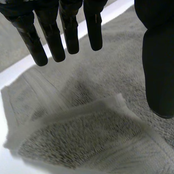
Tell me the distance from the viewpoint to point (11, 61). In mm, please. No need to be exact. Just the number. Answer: 586
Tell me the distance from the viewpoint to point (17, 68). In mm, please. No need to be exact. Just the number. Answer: 522
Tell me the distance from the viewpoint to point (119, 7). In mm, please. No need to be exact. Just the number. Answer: 624
